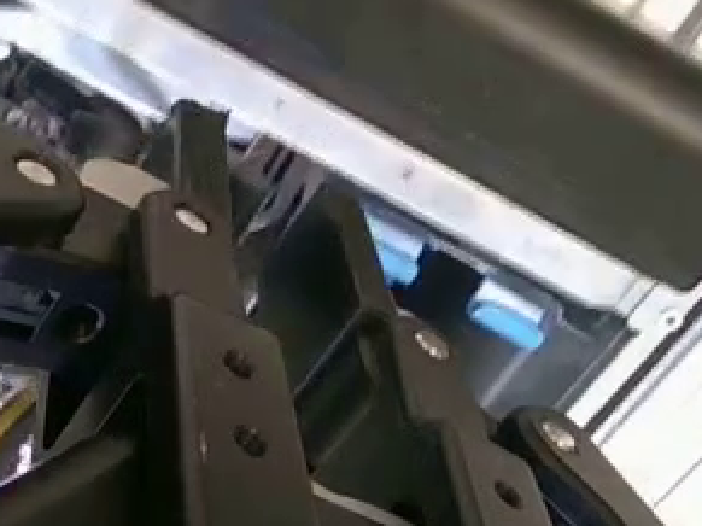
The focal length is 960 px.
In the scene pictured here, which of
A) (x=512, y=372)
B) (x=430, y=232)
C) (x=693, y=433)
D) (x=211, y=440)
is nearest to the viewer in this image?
(x=211, y=440)

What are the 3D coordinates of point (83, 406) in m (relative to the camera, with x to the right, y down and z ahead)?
(-0.030, 0.016, 0.105)

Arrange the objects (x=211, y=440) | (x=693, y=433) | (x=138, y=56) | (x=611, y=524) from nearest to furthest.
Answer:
(x=211, y=440) → (x=611, y=524) → (x=138, y=56) → (x=693, y=433)

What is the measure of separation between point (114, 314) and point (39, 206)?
0.016 metres

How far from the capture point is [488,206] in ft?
0.619

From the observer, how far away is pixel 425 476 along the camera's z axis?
10.0cm

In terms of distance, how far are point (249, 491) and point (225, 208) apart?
6.1cm

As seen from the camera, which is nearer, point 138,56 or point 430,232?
point 138,56

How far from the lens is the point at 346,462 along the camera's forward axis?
4.75 inches

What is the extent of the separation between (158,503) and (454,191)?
11.9cm

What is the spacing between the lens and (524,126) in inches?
7.14

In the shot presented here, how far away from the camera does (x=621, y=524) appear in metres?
0.111

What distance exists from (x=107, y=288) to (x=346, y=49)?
0.079 m

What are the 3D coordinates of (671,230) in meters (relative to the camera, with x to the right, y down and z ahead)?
(0.060, -0.006, 0.190)

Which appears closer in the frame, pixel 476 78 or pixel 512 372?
pixel 476 78

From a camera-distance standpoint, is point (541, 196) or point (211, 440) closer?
point (211, 440)

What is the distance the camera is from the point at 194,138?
14.9 cm

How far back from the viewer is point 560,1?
0.579 ft

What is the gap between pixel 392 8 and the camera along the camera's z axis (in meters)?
0.171

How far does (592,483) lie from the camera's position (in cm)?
11.6

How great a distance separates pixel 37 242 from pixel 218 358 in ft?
0.101

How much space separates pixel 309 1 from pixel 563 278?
0.244 feet

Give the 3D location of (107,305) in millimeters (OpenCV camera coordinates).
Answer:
(-30, 5, 114)
